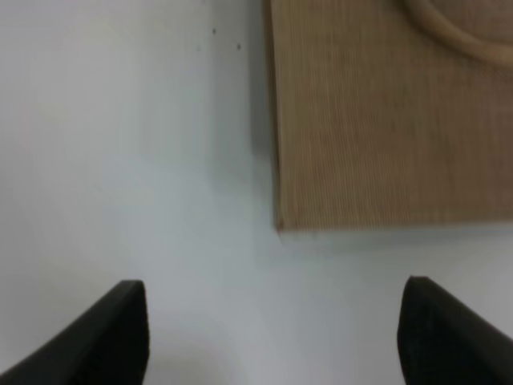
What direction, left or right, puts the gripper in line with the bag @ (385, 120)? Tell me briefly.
Right, that's it.
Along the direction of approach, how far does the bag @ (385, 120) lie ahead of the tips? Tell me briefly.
Roughly 25.7 centimetres.
